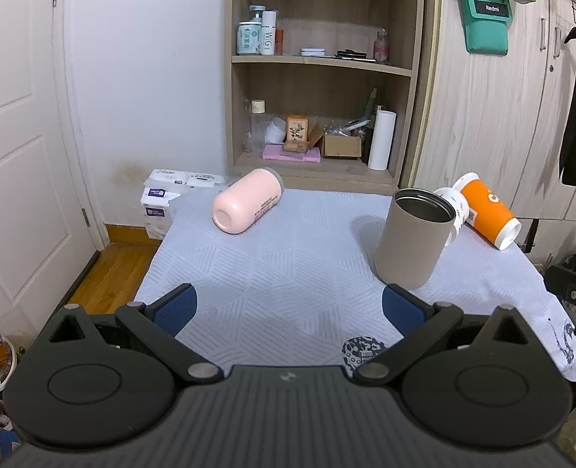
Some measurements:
the spot at pixel (453, 133) distance to camera (centimeters): 62.1
depth order the spot at pixel (398, 244) vs the spot at pixel (92, 18) - farther: spot at pixel (92, 18)
the spot at pixel (430, 238) ↔ the spot at pixel (504, 141) distance (centimeters): 62.0
the spot at pixel (480, 88) depth (from camera) (centimeters): 53.9
depth to the spot at pixel (430, 238) (centimeters): 27.3
depth reading for the spot at pixel (504, 141) (centimeters): 60.7
camera depth of the spot at pixel (88, 7) (centimeters): 71.1
estimated 3D distance, the spot at pixel (480, 88) to the spot at pixel (453, 133) (centimeters): 14.7
